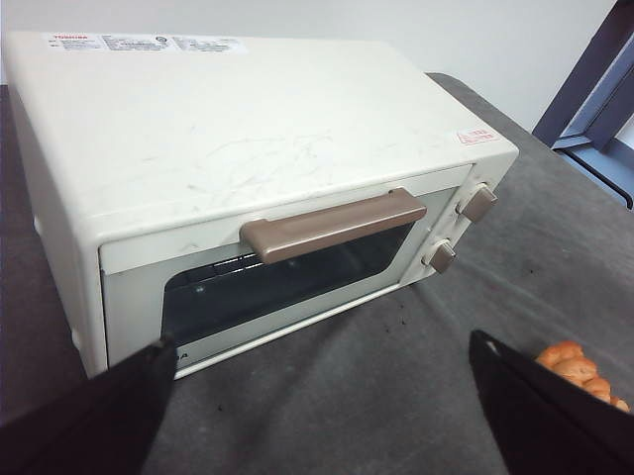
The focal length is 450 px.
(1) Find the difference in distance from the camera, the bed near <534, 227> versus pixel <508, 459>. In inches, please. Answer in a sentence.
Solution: I can't see the bed here.
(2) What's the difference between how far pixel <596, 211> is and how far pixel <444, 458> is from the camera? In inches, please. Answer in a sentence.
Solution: That's about 16.2 inches.
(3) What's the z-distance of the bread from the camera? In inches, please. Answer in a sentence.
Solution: It's roughly 17.5 inches from the lens.
